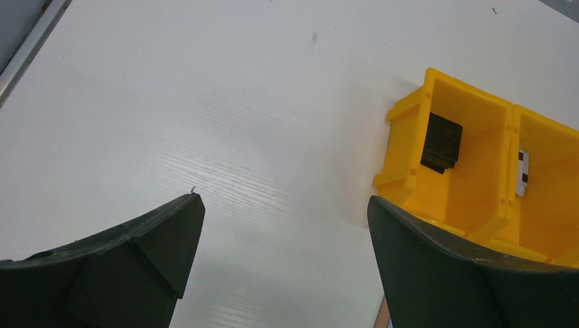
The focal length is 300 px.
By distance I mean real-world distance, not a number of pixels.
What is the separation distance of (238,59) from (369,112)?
0.18 metres

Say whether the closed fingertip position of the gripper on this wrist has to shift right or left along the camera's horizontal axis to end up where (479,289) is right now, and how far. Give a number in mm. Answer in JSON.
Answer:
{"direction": "right", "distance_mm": 42}

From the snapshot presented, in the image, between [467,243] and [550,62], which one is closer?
[467,243]

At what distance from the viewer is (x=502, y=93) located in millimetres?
451

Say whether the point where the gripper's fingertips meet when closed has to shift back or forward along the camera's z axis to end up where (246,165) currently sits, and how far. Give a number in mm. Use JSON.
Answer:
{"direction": "forward", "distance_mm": 186}

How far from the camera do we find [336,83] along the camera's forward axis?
383 mm

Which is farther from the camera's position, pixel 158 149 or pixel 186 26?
pixel 186 26

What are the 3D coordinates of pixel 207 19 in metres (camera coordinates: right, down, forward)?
(-0.105, -0.179, 0.356)

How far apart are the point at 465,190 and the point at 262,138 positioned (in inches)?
10.12

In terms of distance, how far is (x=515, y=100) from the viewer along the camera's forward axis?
45.5 cm

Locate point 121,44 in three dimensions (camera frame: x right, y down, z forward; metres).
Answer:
(-0.191, -0.137, 0.326)

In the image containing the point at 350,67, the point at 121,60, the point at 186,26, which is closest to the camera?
the point at 121,60

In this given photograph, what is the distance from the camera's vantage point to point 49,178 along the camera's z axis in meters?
0.28

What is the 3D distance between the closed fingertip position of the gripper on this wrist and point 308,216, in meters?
0.20

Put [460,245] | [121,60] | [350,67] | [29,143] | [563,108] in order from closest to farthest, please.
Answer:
[460,245] < [29,143] < [121,60] < [350,67] < [563,108]

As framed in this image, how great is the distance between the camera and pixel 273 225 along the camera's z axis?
33.0cm

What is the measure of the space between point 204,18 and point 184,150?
0.17 metres

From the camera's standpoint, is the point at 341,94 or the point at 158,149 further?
the point at 341,94

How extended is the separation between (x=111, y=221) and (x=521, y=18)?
2.206ft

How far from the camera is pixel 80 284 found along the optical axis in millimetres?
65

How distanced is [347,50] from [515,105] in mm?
214

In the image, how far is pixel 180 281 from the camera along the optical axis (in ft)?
0.40

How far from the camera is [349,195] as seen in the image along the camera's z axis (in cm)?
35.9

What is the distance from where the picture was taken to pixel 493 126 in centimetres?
35.2

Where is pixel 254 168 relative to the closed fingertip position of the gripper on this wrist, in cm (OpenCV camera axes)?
(-4.0, -1.5, 18.7)

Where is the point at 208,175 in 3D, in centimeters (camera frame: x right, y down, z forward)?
(-9.3, 0.9, 32.2)

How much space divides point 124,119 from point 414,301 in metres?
0.32
